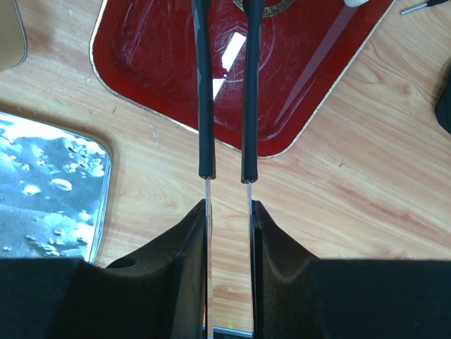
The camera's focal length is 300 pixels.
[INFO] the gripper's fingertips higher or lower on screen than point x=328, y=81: Lower.
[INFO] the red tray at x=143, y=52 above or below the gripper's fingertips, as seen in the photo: Above.
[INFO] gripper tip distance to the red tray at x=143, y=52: 14 centimetres.
